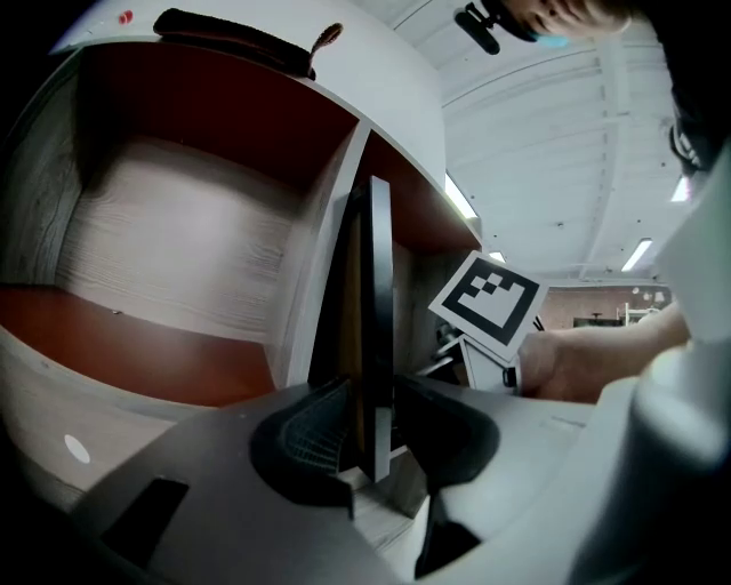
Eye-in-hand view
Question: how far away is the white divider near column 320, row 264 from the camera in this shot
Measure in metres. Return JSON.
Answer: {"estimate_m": 0.089}

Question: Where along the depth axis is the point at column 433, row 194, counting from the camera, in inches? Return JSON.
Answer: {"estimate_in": 7.0}

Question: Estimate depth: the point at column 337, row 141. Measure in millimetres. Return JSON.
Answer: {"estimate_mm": 129}

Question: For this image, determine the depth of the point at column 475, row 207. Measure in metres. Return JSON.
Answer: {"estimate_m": 2.236}

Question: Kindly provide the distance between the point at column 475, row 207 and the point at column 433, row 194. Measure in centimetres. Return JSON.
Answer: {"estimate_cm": 285.1}

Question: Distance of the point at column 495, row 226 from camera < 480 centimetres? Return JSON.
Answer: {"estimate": true}

